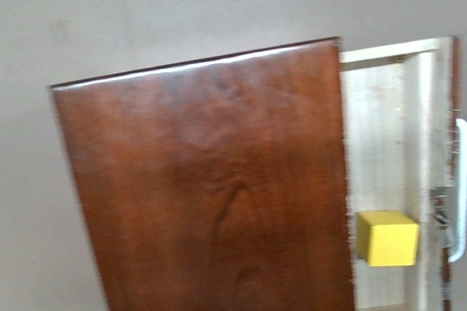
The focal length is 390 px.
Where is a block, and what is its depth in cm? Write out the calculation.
Position in the image: (388, 238)
Edges: (387, 210), (387, 266)
Apparent size = 266 - 210 = 56 px
True size ~ 6.4 cm
Depth = focal length * true size / apparent size = 390 * 6.4 / 56 = 44.6 cm
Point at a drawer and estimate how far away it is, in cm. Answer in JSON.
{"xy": [390, 122], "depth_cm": 43.5}
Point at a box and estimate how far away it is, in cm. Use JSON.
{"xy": [212, 214], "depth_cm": 37.8}
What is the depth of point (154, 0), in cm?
51.5
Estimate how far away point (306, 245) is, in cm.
38.3
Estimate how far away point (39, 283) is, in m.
0.649
